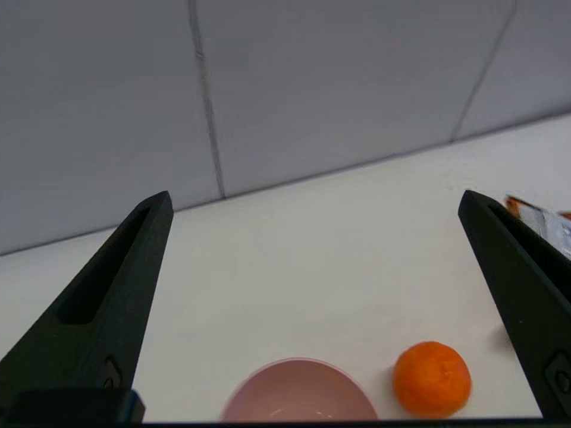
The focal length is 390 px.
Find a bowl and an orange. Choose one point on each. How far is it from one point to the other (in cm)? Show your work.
Bowl: pixel (299, 393), depth ≈ 38.8 cm
Orange: pixel (431, 378), depth ≈ 37.0 cm
Offset across the image ≈ 13.0 cm
Depth offset = 38.8 − 37.0 = 1.8 cm
Straight-line distance = √(offset across the image² + depth offset²) = √(13.0² + 1.8²) = 13.1 cm
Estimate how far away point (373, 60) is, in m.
0.453
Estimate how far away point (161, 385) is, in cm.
42.2
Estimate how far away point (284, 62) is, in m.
0.414
